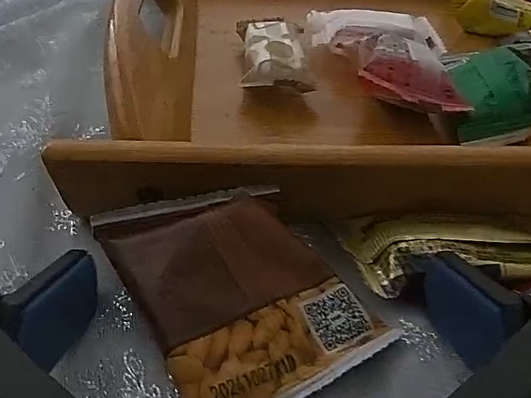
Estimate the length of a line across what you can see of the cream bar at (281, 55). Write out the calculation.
Physical size: about 2.6 cm
Edge pixels: (243, 58), (304, 54)
Size in pixels = sqrt((304 - 243)^2 + (58 - 54)^2) = 61 px
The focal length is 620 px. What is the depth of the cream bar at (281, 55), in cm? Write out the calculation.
Depth = focal length * physical size / size in pixels = 620 * 2.6 / 61 = 26.4 cm
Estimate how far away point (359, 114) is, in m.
0.25
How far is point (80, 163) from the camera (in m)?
0.17
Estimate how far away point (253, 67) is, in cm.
25.0
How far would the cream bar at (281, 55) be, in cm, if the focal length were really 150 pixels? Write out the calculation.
Depth = focal length * physical size / size in pixels = 150 * 2.6 / 61 = 6.4 cm
